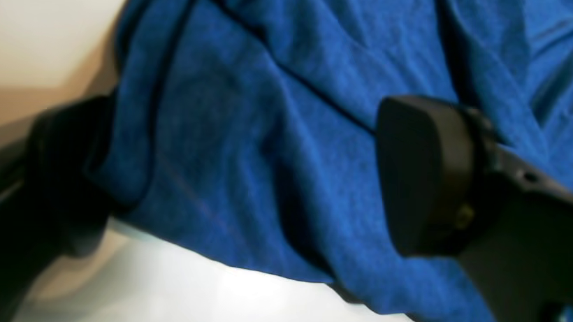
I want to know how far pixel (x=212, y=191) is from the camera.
0.132m
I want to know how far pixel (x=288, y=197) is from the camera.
0.151m
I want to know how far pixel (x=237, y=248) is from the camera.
0.138m
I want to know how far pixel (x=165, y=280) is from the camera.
0.128m
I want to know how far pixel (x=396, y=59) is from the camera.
0.197m
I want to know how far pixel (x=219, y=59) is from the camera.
0.135m
